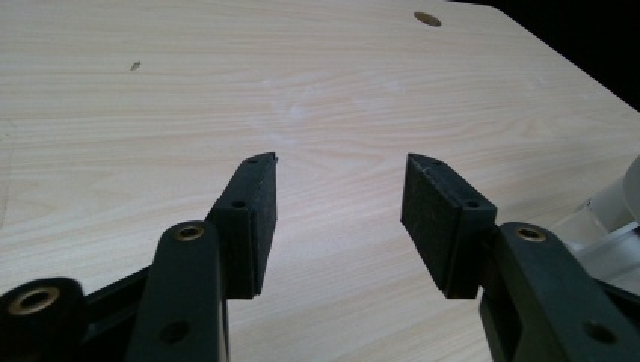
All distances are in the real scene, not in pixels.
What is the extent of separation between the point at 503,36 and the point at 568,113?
208 millimetres

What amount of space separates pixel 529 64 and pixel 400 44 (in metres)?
0.238

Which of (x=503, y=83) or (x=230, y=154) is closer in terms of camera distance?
(x=230, y=154)

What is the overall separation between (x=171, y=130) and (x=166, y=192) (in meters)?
0.060

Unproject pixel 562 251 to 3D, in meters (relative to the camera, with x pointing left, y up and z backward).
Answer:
(-0.050, -0.014, -0.067)

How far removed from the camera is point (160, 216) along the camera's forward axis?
0.681 ft

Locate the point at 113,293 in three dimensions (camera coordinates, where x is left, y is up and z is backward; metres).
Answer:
(0.042, -0.023, -0.067)

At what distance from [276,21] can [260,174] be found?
1.198 ft

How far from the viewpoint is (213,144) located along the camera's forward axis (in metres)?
0.256

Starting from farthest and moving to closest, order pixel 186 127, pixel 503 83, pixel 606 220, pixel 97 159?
pixel 503 83
pixel 186 127
pixel 97 159
pixel 606 220

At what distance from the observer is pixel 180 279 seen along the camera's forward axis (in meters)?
0.060

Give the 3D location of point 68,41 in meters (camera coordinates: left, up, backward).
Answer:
(0.223, 0.124, -0.289)

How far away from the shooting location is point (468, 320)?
0.706 ft

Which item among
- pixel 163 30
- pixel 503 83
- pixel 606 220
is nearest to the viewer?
pixel 606 220

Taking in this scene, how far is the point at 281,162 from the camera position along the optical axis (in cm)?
26.1

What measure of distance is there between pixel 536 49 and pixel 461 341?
0.584 meters

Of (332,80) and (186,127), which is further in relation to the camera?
(332,80)

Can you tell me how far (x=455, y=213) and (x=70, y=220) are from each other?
0.213 meters

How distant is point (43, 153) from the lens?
0.214 metres

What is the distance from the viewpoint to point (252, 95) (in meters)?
0.304

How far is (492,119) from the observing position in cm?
38.4

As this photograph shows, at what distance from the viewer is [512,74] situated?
48.0 centimetres

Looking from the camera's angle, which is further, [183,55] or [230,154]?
[183,55]
